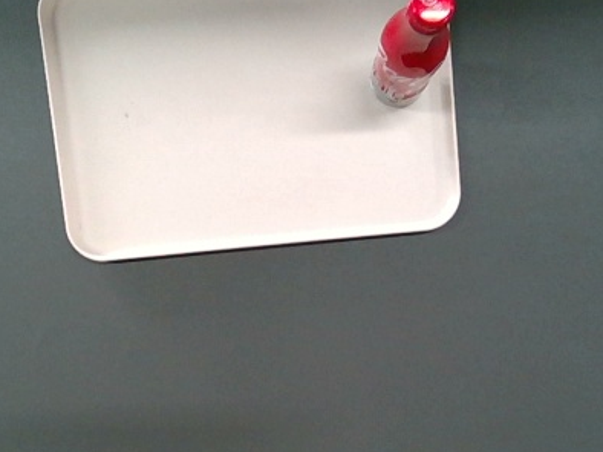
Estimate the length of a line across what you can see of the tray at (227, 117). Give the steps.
Physical span: about 36.2 cm
Edge pixels: (51, 119), (452, 80)
Span in the image = sqrt((452 - 51)^2 + (119 - 80)^2) = 403 px
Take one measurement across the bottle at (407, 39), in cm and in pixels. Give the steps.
Physical span: about 4.9 cm
Edge pixels: (384, 26), (442, 60)
Span in the image = sqrt((442 - 384)^2 + (60 - 26)^2) = 67 px
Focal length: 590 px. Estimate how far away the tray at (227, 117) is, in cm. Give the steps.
Depth = focal length * physical span / span in the image = 590 * 36.2 / 403 = 53.0 cm
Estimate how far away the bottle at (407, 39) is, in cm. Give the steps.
Depth = focal length * physical span / span in the image = 590 * 4.9 / 67 = 43.1 cm
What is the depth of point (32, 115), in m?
0.534
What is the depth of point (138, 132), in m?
0.536
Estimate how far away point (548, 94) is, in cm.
52.4
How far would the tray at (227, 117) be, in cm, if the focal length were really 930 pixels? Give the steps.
Depth = focal length * physical span / span in the image = 930 * 36.2 / 403 = 83.5 cm
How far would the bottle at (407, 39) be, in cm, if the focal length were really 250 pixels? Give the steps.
Depth = focal length * physical span / span in the image = 250 * 4.9 / 67 = 18.3 cm
